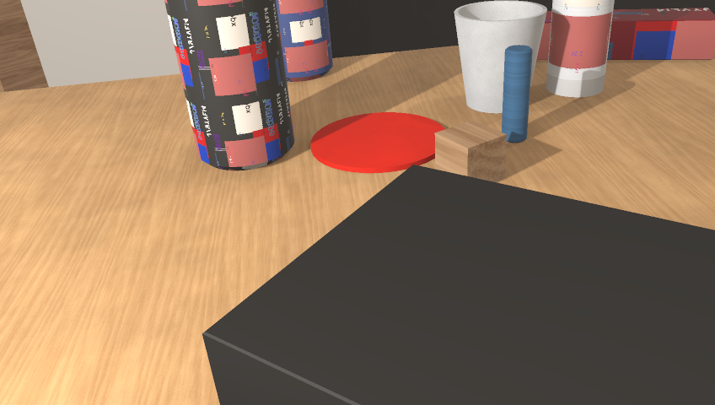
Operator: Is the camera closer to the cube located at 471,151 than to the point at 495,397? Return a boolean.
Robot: false
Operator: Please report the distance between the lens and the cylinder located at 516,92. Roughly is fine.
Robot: around 439 millimetres
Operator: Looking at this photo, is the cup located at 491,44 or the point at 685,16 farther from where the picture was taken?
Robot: the point at 685,16
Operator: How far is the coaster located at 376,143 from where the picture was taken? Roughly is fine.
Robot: around 468 millimetres
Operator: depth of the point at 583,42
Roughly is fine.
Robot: around 507 millimetres
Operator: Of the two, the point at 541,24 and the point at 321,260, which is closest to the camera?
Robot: the point at 321,260
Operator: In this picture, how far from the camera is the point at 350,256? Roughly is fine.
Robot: around 265 millimetres
